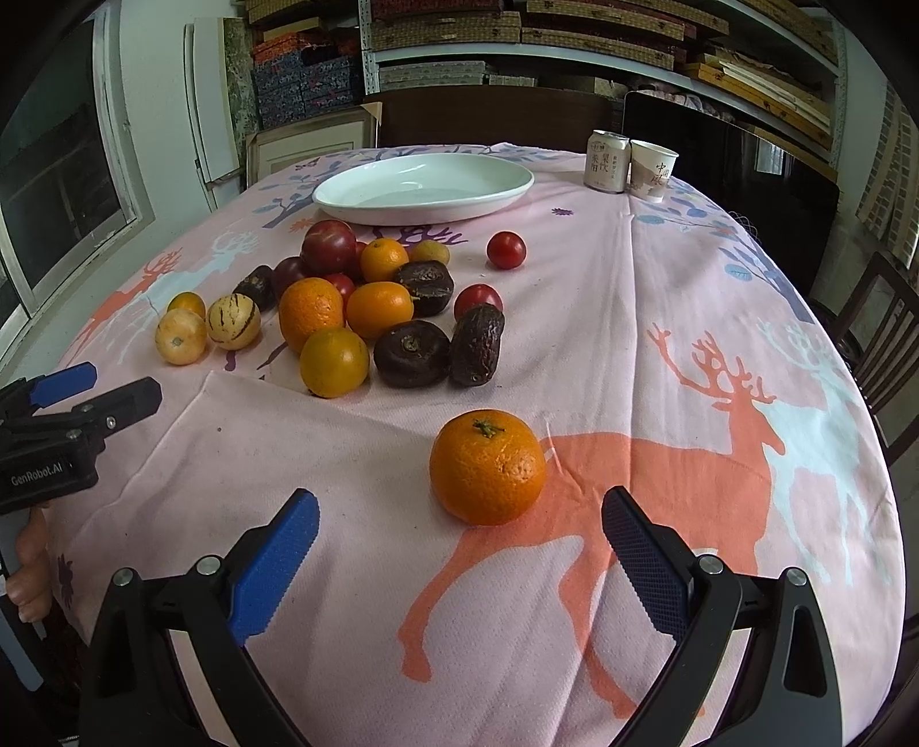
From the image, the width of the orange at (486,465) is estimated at 4.3 centimetres.
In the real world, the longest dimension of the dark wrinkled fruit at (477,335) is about 4.1 centimetres.
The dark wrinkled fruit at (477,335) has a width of 2.2 centimetres.
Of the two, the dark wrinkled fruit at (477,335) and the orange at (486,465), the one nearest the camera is the orange.
